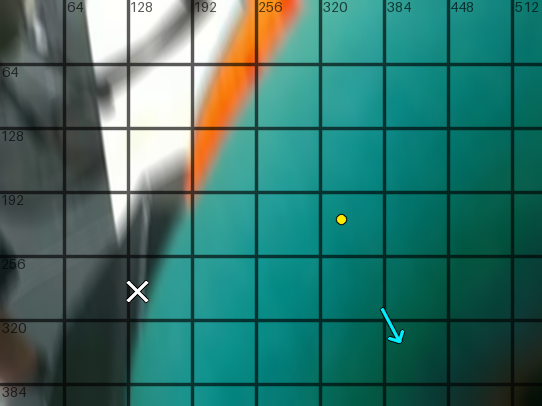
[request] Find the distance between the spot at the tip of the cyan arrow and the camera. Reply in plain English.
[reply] The depth is 5.9 centimetres.
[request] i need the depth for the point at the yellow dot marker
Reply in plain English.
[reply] 5.8 centimetres.
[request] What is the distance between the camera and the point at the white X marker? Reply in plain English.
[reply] Somewhere near 7.5 centimetres.
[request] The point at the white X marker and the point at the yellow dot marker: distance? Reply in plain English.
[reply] Close to 2.7 centimetres.
